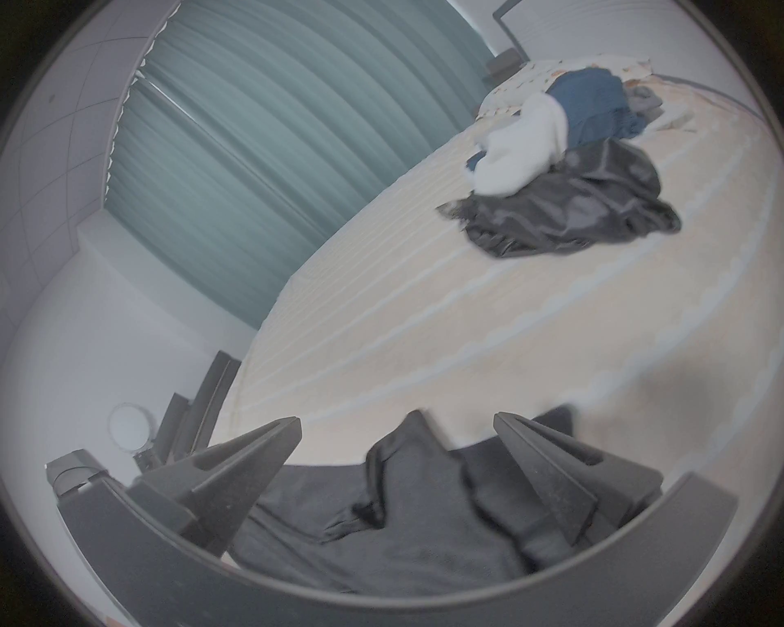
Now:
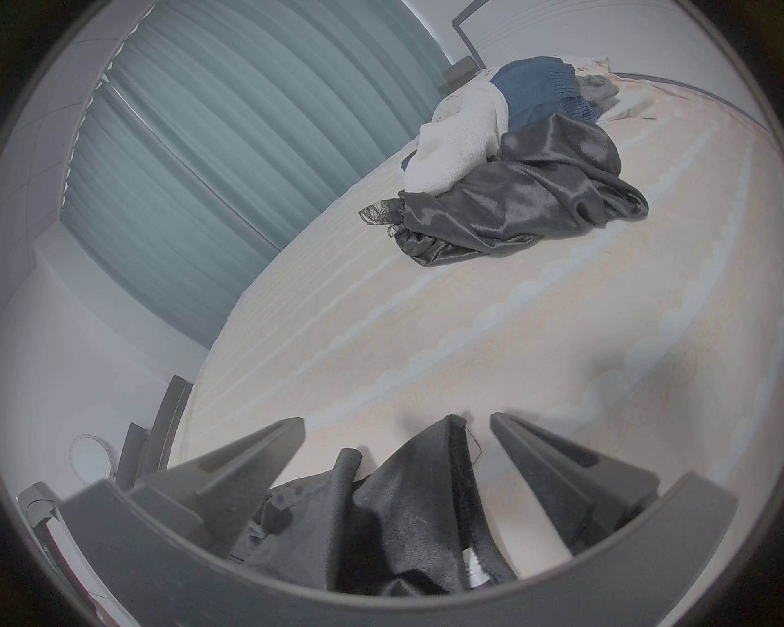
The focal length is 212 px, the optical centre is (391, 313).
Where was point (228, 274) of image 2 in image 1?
[275, 259]
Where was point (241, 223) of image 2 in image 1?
[289, 210]
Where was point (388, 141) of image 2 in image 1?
[434, 131]
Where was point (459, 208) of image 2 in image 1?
[526, 212]
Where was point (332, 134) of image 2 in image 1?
[379, 124]
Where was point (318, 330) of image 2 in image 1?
[391, 310]
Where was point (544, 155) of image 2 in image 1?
[599, 175]
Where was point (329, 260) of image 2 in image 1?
[392, 248]
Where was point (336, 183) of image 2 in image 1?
[382, 172]
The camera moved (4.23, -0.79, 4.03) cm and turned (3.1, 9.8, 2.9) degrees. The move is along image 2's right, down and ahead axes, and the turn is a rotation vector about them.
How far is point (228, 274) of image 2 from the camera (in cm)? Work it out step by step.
In image 1: (275, 259)
Lens distortion: too large to triangulate
Depth by eye ≈ 149.9 cm
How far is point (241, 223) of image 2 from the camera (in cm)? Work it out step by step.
In image 1: (289, 210)
Lens distortion: too large to triangulate
Depth by eye ≈ 127.5 cm
